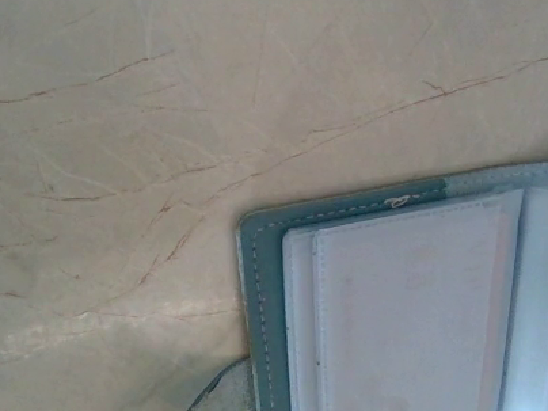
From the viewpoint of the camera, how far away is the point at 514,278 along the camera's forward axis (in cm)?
15.2

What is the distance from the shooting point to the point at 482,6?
0.444 feet

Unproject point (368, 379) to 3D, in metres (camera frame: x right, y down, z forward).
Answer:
(0.026, 0.048, 0.146)

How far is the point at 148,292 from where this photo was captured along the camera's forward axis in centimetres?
12.7

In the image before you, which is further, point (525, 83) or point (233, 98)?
point (525, 83)

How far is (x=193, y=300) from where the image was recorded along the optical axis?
0.433ft

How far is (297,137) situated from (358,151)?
1.7 centimetres

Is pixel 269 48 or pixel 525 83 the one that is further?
pixel 525 83

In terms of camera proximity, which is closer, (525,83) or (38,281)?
(38,281)

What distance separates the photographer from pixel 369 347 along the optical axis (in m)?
0.143

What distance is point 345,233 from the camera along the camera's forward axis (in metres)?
0.131

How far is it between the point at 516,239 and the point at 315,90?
7.2 cm

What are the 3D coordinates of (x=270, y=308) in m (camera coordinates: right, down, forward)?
(-0.001, 0.026, 0.134)

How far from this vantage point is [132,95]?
0.114m

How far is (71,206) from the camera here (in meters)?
0.116

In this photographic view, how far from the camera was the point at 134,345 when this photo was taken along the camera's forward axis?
0.130 meters

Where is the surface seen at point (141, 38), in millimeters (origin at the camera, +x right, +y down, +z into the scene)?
(-27, -34, 111)

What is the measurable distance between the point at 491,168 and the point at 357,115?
46 millimetres

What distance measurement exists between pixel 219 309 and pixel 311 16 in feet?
0.241

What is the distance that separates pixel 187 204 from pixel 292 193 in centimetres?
2.6

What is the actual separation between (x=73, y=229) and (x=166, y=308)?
3.0 cm
